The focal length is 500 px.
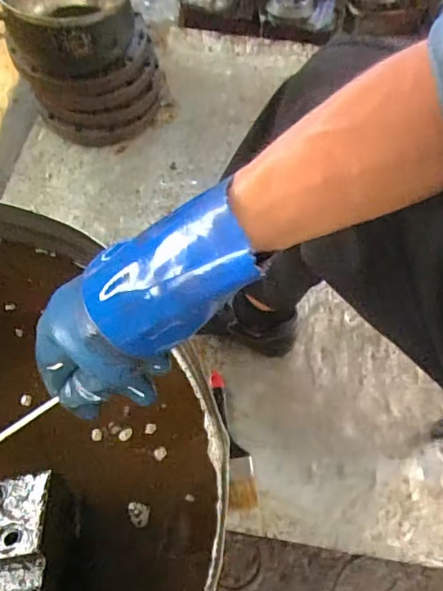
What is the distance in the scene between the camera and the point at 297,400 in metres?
0.815

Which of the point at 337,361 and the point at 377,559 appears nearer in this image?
the point at 377,559

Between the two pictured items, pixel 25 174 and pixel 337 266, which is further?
pixel 25 174

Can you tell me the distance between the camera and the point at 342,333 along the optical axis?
0.885 metres

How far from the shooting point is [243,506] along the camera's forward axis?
73.8cm

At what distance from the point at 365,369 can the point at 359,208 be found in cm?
59.0

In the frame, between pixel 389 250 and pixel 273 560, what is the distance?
0.522 m

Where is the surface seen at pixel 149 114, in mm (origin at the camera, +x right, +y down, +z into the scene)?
(-161, -405, 1119)

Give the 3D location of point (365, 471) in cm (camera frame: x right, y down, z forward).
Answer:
(22.4, 27.3, 77.8)

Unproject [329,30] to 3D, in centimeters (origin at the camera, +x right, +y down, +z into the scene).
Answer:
(28.1, -68.8, 129.6)

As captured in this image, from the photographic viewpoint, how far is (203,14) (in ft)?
4.355

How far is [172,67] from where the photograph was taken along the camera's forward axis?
3.923ft

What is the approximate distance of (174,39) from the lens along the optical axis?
122.1 centimetres

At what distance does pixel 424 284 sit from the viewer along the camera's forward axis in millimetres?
433

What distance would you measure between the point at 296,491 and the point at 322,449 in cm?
7.6

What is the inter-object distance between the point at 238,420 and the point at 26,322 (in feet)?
1.251

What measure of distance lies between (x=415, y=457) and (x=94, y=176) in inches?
30.97

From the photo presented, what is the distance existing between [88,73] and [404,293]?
783mm

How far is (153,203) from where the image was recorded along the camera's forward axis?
103.7cm

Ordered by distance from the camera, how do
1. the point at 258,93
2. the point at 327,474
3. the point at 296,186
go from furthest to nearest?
the point at 258,93, the point at 327,474, the point at 296,186

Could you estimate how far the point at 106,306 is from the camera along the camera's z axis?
30.1 centimetres

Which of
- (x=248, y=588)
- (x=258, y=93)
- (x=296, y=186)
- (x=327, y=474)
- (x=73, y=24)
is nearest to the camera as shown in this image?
(x=296, y=186)

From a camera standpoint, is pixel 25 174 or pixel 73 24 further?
pixel 25 174
